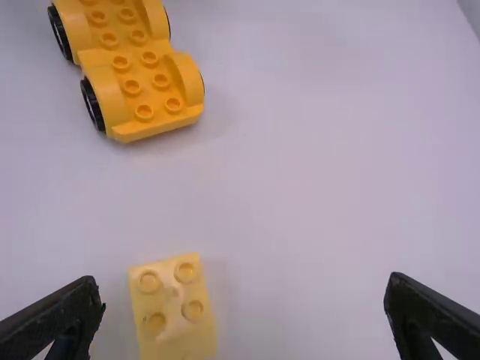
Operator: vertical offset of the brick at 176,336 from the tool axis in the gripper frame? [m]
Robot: 0.038 down
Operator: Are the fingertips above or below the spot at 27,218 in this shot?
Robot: below
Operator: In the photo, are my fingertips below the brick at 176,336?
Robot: no
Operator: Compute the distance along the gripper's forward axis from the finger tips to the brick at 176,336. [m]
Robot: 0.011
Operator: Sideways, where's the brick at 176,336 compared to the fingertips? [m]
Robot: 0.027 left
